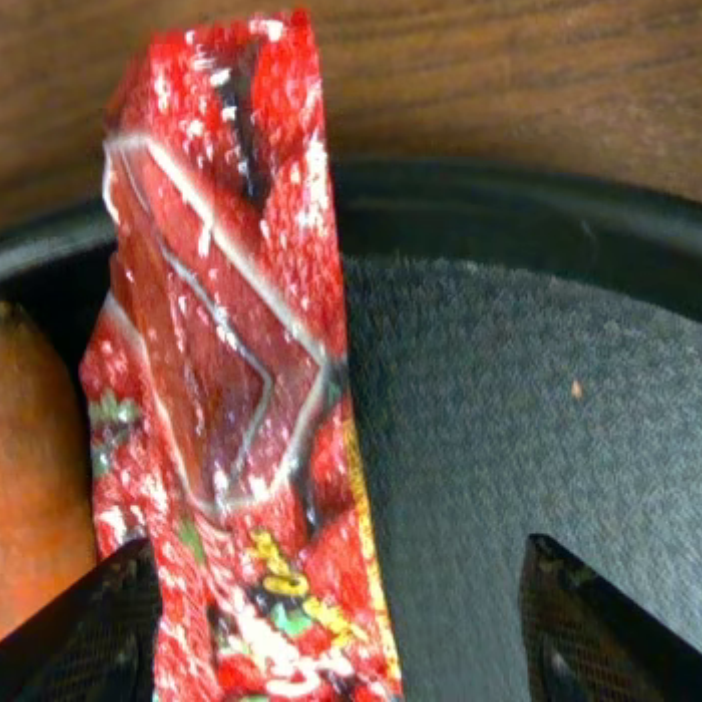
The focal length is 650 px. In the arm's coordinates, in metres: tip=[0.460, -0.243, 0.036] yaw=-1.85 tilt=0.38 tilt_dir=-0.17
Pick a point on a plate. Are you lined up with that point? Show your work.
Plate: pixel (652, 390)
Spot straight below the gripper: (341, 543)
Offset right in the picture: about 0.060 m
Offset up in the picture: about 0.021 m
Picture right, in the arm's axes = (cos(yaw), sin(yaw)) = (cos(-1.85), sin(-1.85)) = (-0.276, -0.961)
Picture up, in the arm's axes = (-sin(yaw), cos(yaw)) = (0.961, -0.276)
Move = offset right * picture right + offset up * picture up = 0.060 * (-0.276, -0.961) + 0.021 * (0.961, -0.276) = (0.004, -0.063) m
Goal = tip + move = (0.460, -0.243) + (0.004, -0.063) = (0.464, -0.306) m
Length of the move = sqrt(0.004^2 + (-0.063)^2) = 0.063 m
Lined up (within 0.02 m)? 0.063 >= 0.02, so no
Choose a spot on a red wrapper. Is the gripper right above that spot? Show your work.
Red wrapper: pixel (229, 478)
Spot straight below the gripper: (341, 543)
Offset right in the picture: about -0.017 m
Offset up in the picture: about 0.012 m
Picture right, in the arm's axes = (cos(yaw), sin(yaw)) = (cos(-1.85), sin(-1.85)) = (-0.276, -0.961)
Picture up, in the arm's axes = (-sin(yaw), cos(yaw)) = (0.961, -0.276)
Move = offset right * picture right + offset up * picture up = -0.017 * (-0.276, -0.961) + 0.012 * (0.961, -0.276) = (0.016, 0.013) m
Goal = tip + move = (0.460, -0.243) + (0.016, 0.013) = (0.476, -0.230) m
Length of the move = sqrt(0.016^2 + 0.013^2) = 0.021 m
Lined up (within 0.02 m)? 0.021 >= 0.02, so no
